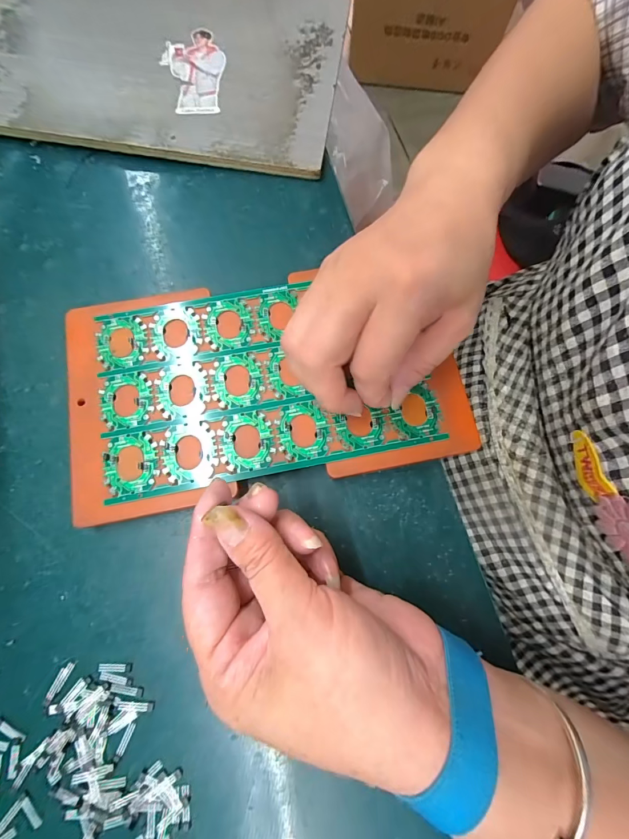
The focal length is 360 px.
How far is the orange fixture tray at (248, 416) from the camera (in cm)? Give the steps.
Opposite edges: (69, 439), (458, 369)
True size ≈ 25.2 cm
Size in the image = sqrt((458 - 69)^2 + (439 - 369)^2) = 395 px
Distance = focal length * true size / size in the image = 360 * 25.2 / 395 = 23.0 cm
